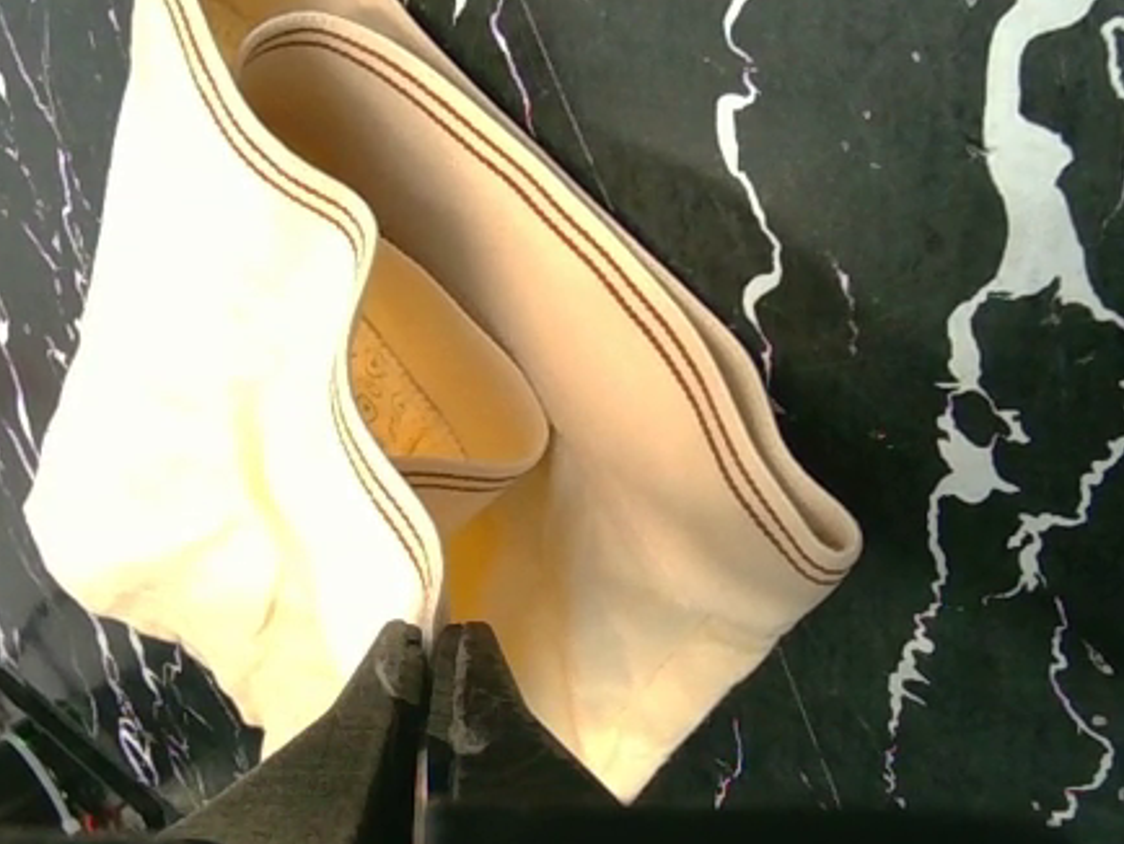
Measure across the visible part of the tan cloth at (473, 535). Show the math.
Actual size ≈ 14.4 cm
Opposite edges: (112, 174), (679, 741)
Size in pixels = √((679 − 112)² + (741 − 174)²) = 802 px
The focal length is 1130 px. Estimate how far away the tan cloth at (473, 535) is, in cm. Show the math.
Distance from the camera = focal length × actual size / size in pixels = 1130 × 14.4 / 802 = 20.3 cm
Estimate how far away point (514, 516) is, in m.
0.194
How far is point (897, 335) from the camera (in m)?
0.142
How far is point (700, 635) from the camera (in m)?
0.179
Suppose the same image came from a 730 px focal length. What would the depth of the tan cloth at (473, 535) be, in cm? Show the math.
Distance from the camera = focal length × actual size / size in pixels = 730 × 14.4 / 802 = 13.1 cm
